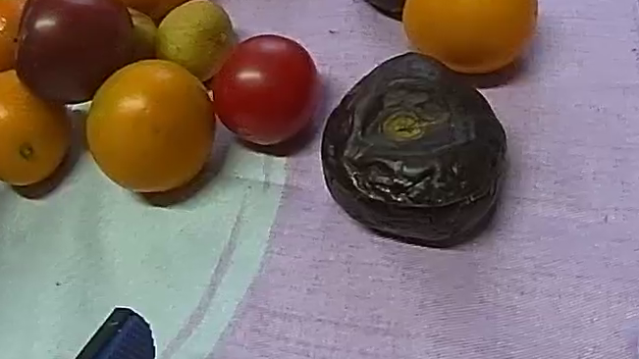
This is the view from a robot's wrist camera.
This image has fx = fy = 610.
Input: If we cropped this photo down to only its right half, would the orange at (470, 15) still be in it?
Output: yes
Input: Which direction, right or left, would you tug the orange at (470, 15) to get it nearer the middle of the image?
Output: left
